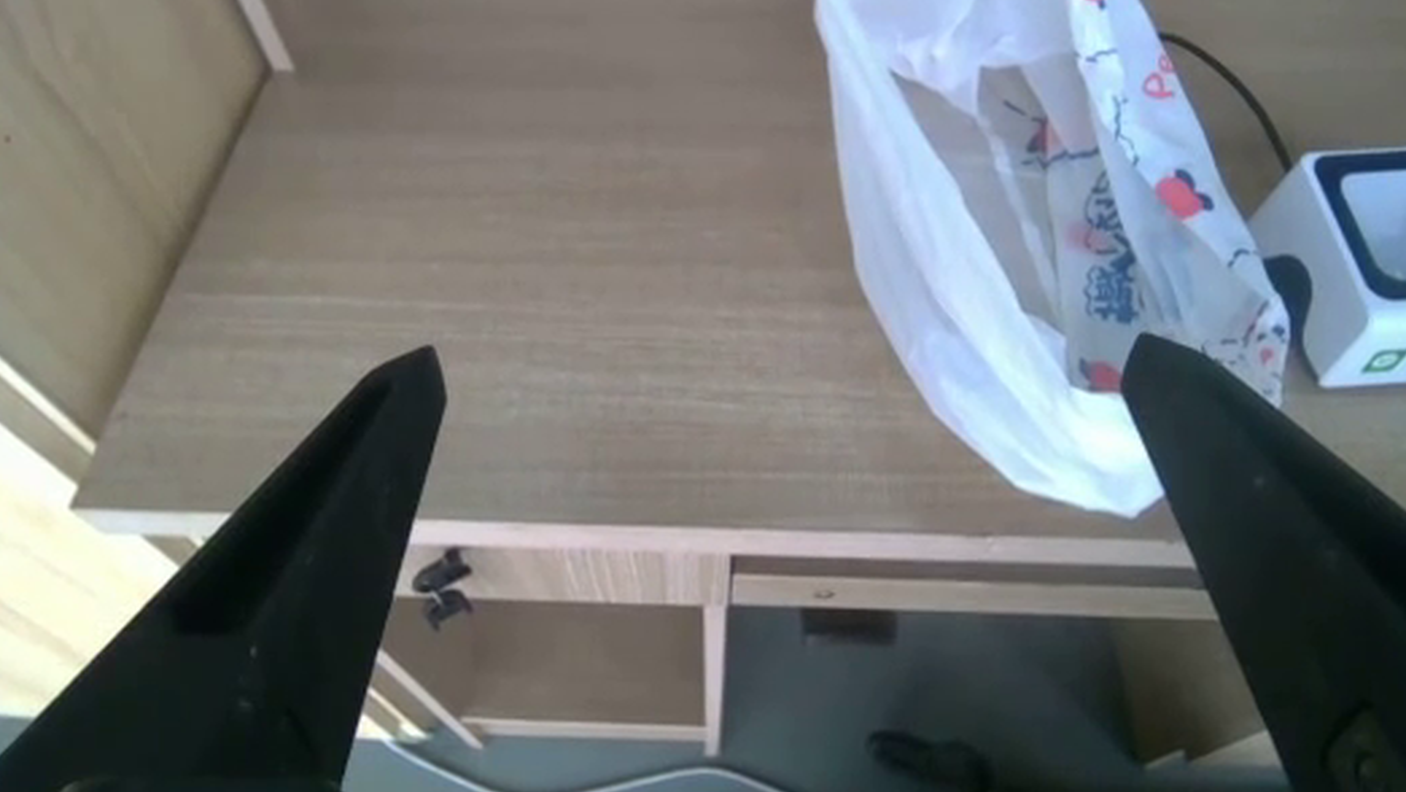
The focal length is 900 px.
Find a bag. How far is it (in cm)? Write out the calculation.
Pixel: (1038, 230)
Endpoints: (860, 279), (1196, 121)
Apparent size = √((1196 - 860)² + (279 - 121)²) = 371 px
Real size ≈ 19.8 cm
Depth = focal length · real size / apparent size = 900 · 19.8 / 371 = 48.0 cm
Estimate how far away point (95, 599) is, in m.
0.618
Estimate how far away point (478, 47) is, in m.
0.604
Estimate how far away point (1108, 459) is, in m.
0.350
